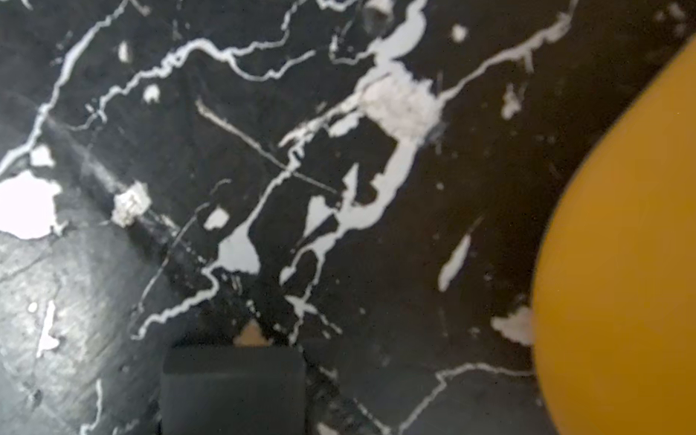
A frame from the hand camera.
Prompt: How far is the spot at x=493, y=62 from me, looking through this camera? Give it in inches. Leave out the unit.
Response: 3.6

Prompt: How far is the spot at x=498, y=113 from me, looking through this camera? Give it in inches. Leave out the unit.
Response: 3.7

Prompt: How far is the spot at x=297, y=342 from me, looking through this camera? Give it in inches. Leave out the unit.
Response: 3.7

Prompt: How far is the spot at x=546, y=422 from me, looking through this camera? Give it in inches. Leave out the unit.
Response: 4.4

Prompt: How far is the spot at x=515, y=129 from me, looking through this camera? Give it in inches. Leave out the unit.
Response: 3.8

Prompt: How far is the spot at x=110, y=134 from me, looking through this camera? Give it in inches. Leave out the unit.
Response: 3.1

